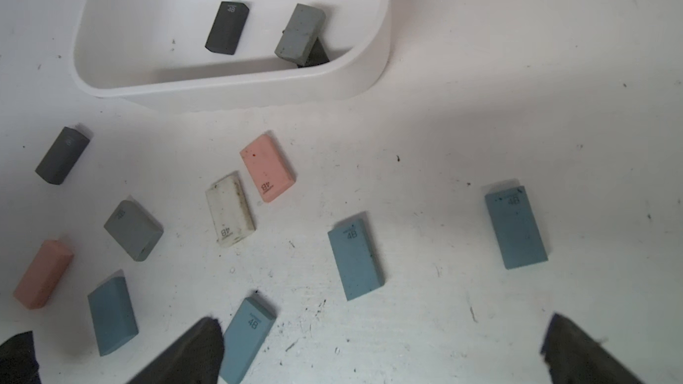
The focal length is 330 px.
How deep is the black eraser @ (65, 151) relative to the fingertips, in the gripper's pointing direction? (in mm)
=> 199
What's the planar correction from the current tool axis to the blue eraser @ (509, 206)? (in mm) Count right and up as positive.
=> 80, -39
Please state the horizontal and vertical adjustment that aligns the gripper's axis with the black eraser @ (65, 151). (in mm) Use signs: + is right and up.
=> -286, -50
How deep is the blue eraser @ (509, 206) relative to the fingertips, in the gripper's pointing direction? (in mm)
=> 111
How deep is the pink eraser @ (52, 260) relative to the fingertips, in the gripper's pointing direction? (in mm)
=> 137
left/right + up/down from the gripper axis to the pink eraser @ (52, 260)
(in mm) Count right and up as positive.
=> -269, -110
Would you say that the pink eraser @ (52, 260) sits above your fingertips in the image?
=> yes
